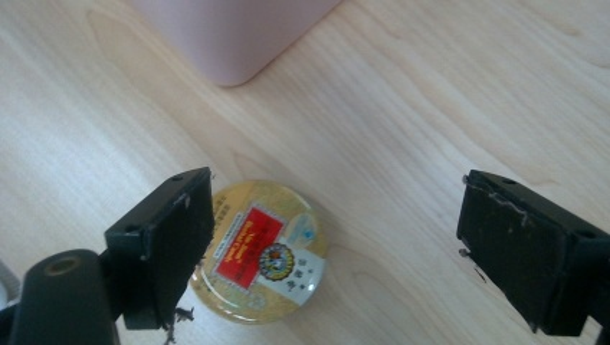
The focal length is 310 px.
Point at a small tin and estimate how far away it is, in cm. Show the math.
Location: (258, 252)
Opposite edges: (244, 322), (281, 186)
Size in the image = √((281 - 244)² + (322 - 186)²) = 141 px
Actual size ≈ 6.7 cm
Depth = focal length × actual size / size in the image = 310 × 6.7 / 141 = 14.7 cm
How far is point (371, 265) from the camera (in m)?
0.180
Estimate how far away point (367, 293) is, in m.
0.177
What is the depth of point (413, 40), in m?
0.205
